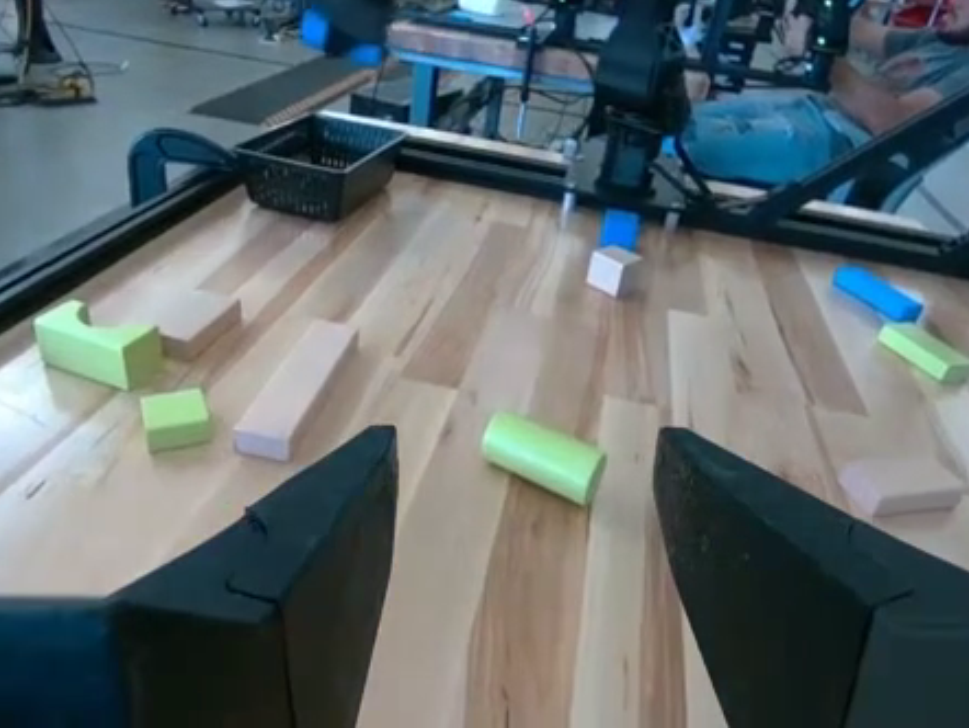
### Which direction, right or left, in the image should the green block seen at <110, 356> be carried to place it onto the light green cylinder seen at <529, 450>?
right

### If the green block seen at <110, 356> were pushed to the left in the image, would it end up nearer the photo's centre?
no

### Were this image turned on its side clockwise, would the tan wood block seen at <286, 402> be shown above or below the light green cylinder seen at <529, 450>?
above

